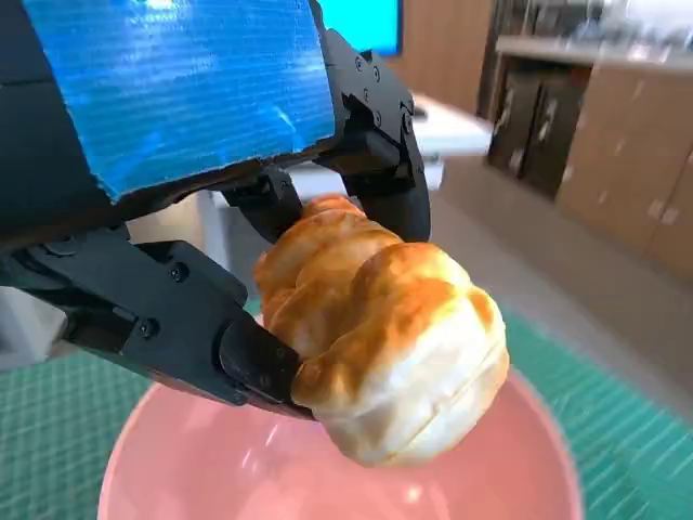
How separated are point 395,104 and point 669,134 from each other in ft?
6.426

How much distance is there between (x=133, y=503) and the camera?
162 millimetres

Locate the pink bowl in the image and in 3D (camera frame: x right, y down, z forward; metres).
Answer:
[164,477], at (-0.079, 0.094, 0.184)

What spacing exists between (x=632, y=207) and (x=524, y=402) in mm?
1944

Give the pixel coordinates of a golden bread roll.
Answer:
(384, 341)

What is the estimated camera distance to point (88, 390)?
13.57 inches

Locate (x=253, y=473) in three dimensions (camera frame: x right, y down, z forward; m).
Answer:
(-0.051, 0.118, 0.235)

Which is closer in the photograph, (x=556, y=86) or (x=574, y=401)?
(x=574, y=401)

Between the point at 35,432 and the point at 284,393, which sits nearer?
the point at 284,393

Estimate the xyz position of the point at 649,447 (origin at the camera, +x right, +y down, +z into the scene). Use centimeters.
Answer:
(21.8, 13.3, 30.1)

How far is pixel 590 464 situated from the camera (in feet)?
0.946

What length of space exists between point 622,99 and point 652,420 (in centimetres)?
189.6

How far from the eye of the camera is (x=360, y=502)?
243 millimetres

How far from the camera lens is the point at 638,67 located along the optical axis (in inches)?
66.53

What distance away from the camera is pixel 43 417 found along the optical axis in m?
0.320

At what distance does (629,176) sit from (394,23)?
134.7cm

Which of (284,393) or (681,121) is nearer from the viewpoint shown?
(284,393)

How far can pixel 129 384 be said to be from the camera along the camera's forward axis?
0.352 m

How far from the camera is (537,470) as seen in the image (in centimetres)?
17.9
